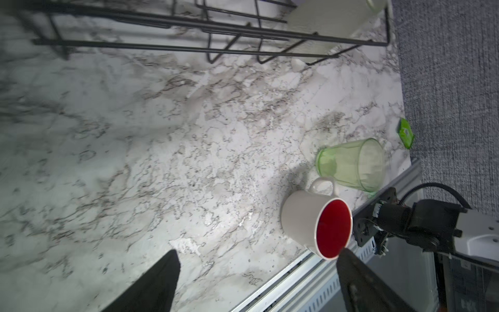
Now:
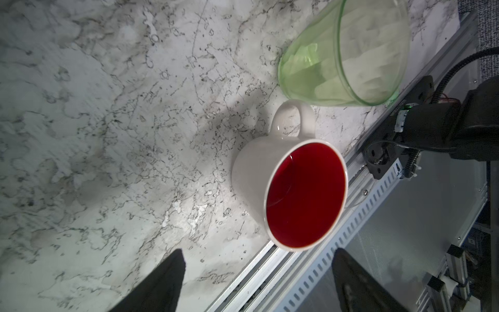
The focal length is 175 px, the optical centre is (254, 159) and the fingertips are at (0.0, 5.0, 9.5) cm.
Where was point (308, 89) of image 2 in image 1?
[334, 173]
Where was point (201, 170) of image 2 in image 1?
[268, 198]
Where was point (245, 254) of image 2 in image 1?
[272, 268]
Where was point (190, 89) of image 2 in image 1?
[277, 154]
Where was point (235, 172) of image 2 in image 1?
[285, 206]
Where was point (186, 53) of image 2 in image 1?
[280, 137]
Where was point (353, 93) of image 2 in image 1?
[360, 182]
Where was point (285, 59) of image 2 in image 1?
[322, 155]
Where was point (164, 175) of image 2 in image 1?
[251, 194]
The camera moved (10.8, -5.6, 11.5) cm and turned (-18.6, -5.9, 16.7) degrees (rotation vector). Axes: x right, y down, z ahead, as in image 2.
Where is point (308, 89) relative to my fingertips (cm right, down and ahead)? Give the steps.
Match in image 1: (334, 173)
Lens distortion: small
Corrected for the turn = (334, 173) rotated by (18.6, 5.9, -16.7) degrees = (354, 86)
Disparity in x = 354 - 308 = 46 px
Pixels from centre = 354 - 254 = 100 px
Depth = (focal length × move right - pixels from centre × move ahead) / disparity = (175 × 10.8 - 100 × 11.5) / 46 = (1890 - 1150) / 46 = 740 / 46 = 16.1 cm
Right of the camera ≈ 4.9 cm
Down from the camera ≈ -6.0 cm
Offset = (right, down, depth) - fingertips = (4.9, -6.0, 16.1) - (0.0, 5.0, 9.5) = (4.9, -11.0, 6.6) cm
Would closing now pinch that exact spot? no
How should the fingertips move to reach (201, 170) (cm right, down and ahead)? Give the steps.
Match in image 1: (268, 198)
Lens distortion: small
Corrected for the turn = (268, 198) rotated by (18.6, 5.9, -16.7) degrees = (288, 133)
Disparity in x = 288 - 201 = 87 px
Pixels from centre = 288 - 254 = 34 px
Depth = (focal length × move right - pixels from centre × move ahead) / disparity = (175 × 10.8 - 34 × 11.5) / 87 = (1890 - 391) / 87 = 1499 / 87 = 17.2 cm
Right of the camera = (x - centre x) × depth / focal length = (201 - 254) × 17.2 / 175 = -5.2 cm
Down from the camera = (y - centre y) × depth / focal length = (170 - 159) × 17.2 / 175 = 1.1 cm
Offset = (right, down, depth) - fingertips = (-5.2, 1.1, 17.2) - (0.0, 5.0, 9.5) = (-5.2, -3.9, 7.7) cm
Would closing now pinch that exact spot? no
